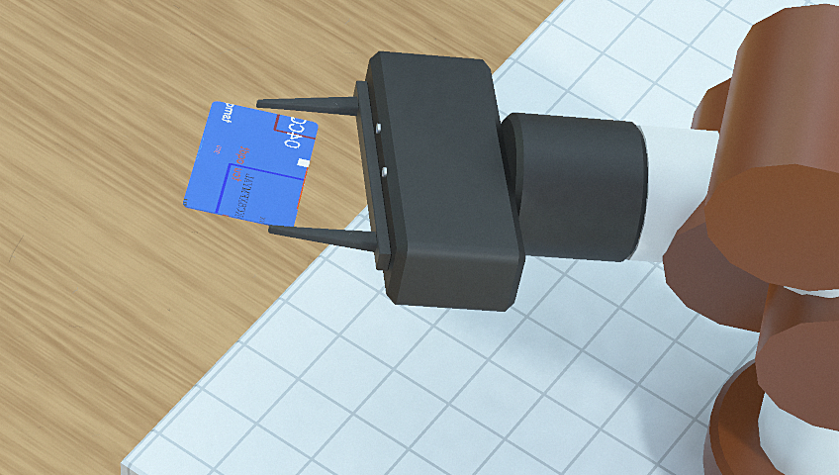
Question: In terms of depth, which comes first from the camera: the spot at pixel 761,423 or the spot at pixel 152,412?
Answer: spot at pixel 761,423

Question: How far off is the spot at pixel 731,131 from whoever took this picture? Use centimeters. Leave out the unit.
Answer: 145

Question: Which would the camera see as farther away: the spot at pixel 499,13 or the spot at pixel 814,452?
Answer: spot at pixel 499,13

Question: Camera distance of the spot at pixel 520,298? Use centimeters. Leave out the unit.
Answer: 173

Question: What's the range from the camera to the card at 251,164? Use centimeters. Leave out the unit.
Answer: 157

Question: Give me the range from the camera to the spot at pixel 721,281. Use centimeters. Leave out the unit.
Answer: 160

Question: what's the real distance the spot at pixel 721,281 to the card at 251,164
Use centimeters. Leave out the unit.
Answer: 24

Question: Please compute the straight-line distance between the spot at pixel 761,423 and the spot at pixel 499,13. Use centimeters. Leave out the unit.
Answer: 132

